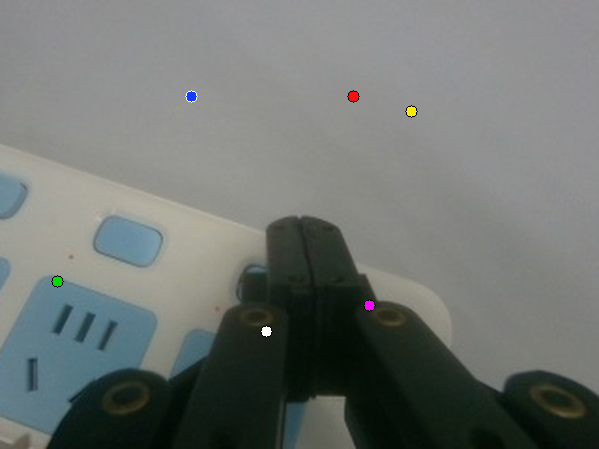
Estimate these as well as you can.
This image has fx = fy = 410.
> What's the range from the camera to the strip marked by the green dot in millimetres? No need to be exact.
About 102 mm.
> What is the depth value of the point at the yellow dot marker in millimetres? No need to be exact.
About 175 mm.
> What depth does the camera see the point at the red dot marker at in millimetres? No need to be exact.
About 173 mm.
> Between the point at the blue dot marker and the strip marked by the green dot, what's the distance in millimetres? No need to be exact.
About 93 mm.
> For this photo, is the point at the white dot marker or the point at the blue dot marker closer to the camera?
The point at the white dot marker.
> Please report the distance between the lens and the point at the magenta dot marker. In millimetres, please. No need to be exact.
About 76 mm.
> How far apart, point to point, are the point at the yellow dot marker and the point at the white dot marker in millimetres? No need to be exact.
About 136 mm.
